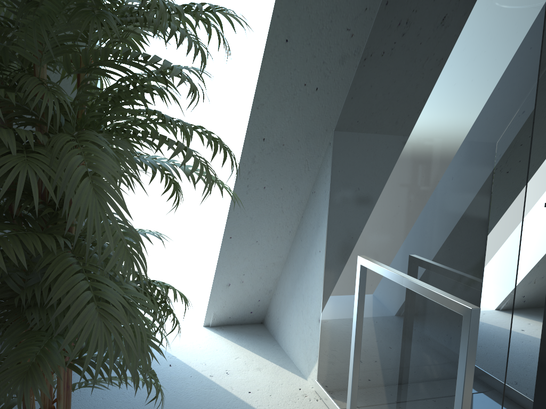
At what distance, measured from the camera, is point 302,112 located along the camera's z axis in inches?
88.3

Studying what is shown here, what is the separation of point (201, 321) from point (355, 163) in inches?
72.8

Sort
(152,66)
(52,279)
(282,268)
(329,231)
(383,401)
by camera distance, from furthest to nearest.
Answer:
(282,268), (329,231), (383,401), (152,66), (52,279)

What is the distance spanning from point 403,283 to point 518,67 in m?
0.71

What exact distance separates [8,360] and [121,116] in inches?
23.3

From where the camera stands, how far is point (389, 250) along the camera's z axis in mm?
1837

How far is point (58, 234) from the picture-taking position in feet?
3.82

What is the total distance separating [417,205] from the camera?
1669 mm

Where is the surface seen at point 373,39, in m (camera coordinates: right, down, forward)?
(0.42, -0.70, 1.99)

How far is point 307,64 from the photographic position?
207cm

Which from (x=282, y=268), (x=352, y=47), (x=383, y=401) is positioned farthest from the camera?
(x=282, y=268)

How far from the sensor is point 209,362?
2.77 metres

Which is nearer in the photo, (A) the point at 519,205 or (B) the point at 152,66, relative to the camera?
(B) the point at 152,66

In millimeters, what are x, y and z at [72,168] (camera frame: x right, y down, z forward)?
(-356, -64, 839)

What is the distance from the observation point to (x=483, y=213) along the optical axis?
4.47 ft

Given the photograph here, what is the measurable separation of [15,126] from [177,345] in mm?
1648

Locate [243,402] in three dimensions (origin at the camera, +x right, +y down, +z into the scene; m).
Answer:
(-0.14, 0.98, 2.34)

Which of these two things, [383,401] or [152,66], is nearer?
[152,66]

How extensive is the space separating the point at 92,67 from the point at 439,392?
1418 mm

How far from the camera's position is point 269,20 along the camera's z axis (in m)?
1.92

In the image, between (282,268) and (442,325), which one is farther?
(282,268)

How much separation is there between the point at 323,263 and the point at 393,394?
31.3 inches

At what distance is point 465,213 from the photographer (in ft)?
4.70
